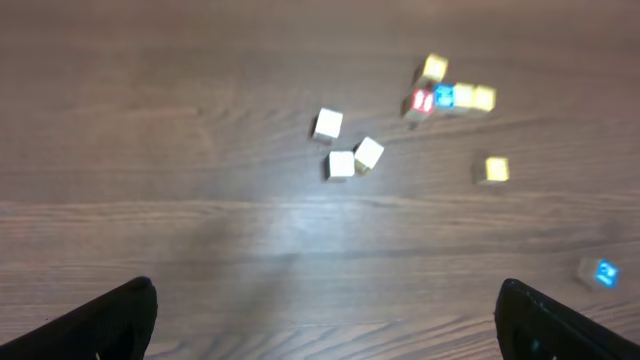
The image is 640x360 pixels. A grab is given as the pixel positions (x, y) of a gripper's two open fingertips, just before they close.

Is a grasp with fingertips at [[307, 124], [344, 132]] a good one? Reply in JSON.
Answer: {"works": true}

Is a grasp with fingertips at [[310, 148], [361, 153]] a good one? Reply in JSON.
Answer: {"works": false, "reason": "slips"}

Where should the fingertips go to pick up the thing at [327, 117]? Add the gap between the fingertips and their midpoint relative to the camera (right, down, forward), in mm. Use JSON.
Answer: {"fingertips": [[307, 123], [343, 134]], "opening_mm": 50, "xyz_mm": [6, -69, 437]}

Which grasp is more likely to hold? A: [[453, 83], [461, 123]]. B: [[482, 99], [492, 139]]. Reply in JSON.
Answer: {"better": "A", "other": "finger_hits_object"}

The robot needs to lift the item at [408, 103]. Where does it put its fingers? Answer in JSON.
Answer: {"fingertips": [[433, 126], [454, 82]]}

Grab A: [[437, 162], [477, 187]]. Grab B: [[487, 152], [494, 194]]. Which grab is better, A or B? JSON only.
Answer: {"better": "B", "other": "finger_hits_object"}

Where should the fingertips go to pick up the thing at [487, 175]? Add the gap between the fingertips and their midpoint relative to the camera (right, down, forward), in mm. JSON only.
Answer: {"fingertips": [[465, 164], [504, 186]], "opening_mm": 68, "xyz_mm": [235, -7, 466]}

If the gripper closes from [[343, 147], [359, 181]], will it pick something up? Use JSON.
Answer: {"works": true}

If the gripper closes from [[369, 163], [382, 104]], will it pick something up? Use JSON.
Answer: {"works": false, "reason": "finger_hits_object"}

